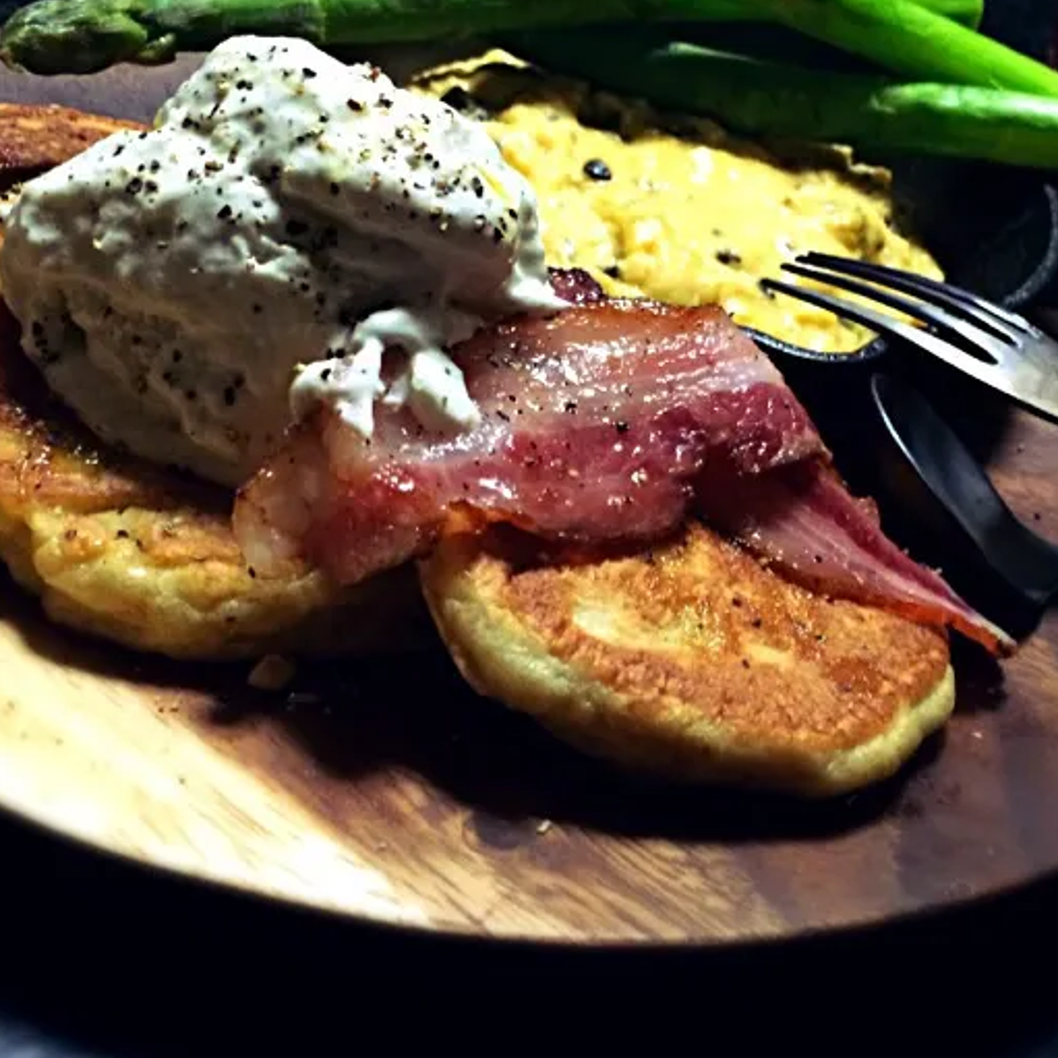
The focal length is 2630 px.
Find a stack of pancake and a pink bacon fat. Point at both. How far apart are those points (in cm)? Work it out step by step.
Stack of pancake: pixel (185, 564), depth ≈ 35.4 cm
Pink bacon fat: pixel (597, 458), depth ≈ 37.4 cm
Gap in the image plane ≈ 5.6 cm
Depth gap = 37.4 − 35.4 = 2.0 cm
Total distance = √(gap in the image plane² + depth gap²) = √(5.6² + 2.0²) = 5.9 cm
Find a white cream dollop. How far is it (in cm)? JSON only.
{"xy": [268, 257], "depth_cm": 36.5}
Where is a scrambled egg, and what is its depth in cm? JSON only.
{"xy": [680, 199], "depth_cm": 46.6}
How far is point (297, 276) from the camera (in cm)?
36.5
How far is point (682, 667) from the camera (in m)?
0.353
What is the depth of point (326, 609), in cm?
35.8
